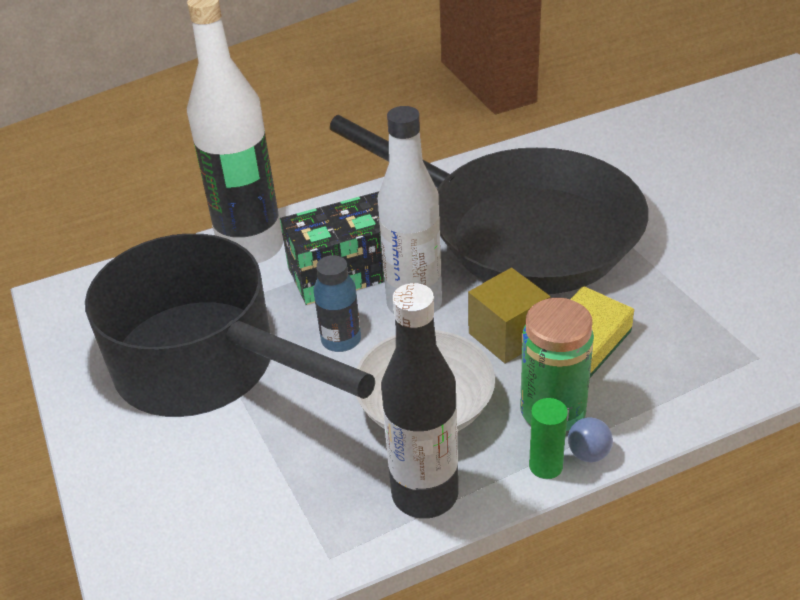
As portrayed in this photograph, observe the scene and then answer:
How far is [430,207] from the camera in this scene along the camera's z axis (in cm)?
97.6

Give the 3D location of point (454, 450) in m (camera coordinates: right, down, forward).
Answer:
(0.045, 0.125, 0.838)

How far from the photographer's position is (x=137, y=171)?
9.486 feet

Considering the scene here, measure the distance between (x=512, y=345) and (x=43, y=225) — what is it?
2.047 meters

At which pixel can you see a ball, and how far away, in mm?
(590,439), 883 mm

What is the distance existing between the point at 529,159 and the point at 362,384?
1.593ft

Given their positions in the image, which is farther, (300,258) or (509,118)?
(509,118)

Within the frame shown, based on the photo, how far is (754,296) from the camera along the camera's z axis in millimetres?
1060

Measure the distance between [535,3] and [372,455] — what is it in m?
2.173

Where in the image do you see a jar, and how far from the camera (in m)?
[557,357], 0.866 m

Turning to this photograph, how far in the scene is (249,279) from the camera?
3.397ft

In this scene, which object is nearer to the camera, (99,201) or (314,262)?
(314,262)

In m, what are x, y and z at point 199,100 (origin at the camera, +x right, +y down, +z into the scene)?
(-0.203, -0.202, 1.019)

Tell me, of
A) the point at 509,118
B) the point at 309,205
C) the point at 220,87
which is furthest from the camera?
the point at 509,118

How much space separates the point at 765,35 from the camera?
3286 millimetres

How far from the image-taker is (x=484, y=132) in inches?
115.96

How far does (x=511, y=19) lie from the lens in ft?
9.273

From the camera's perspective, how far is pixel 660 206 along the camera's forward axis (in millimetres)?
1184

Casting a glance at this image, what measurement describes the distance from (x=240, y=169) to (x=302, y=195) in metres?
1.709
